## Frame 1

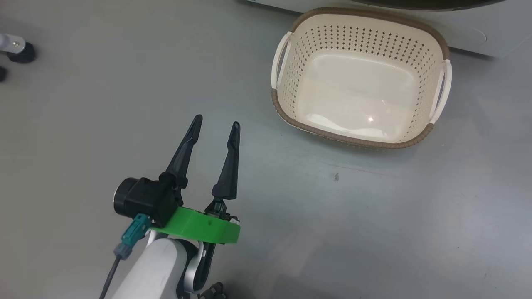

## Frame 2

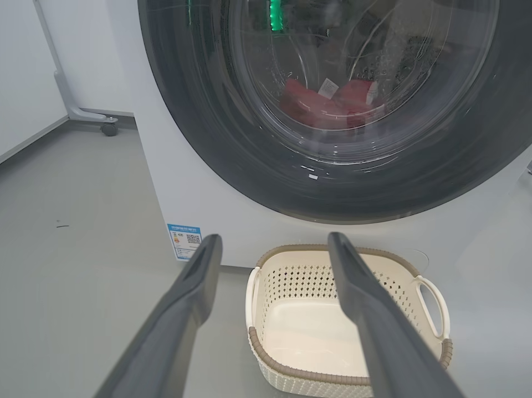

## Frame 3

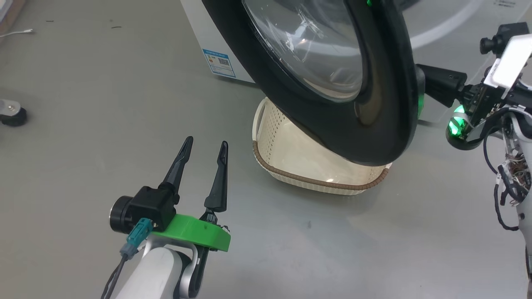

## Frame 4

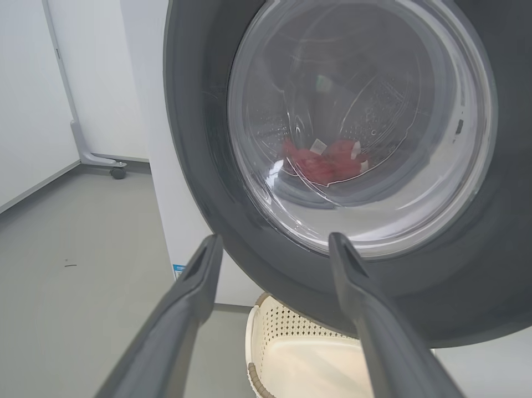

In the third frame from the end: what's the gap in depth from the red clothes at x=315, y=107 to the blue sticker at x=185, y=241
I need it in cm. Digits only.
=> 8.3
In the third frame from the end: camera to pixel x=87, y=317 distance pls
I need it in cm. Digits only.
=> 49.5
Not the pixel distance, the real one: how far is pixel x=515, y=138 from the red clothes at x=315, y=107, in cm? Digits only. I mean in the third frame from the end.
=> 27.0
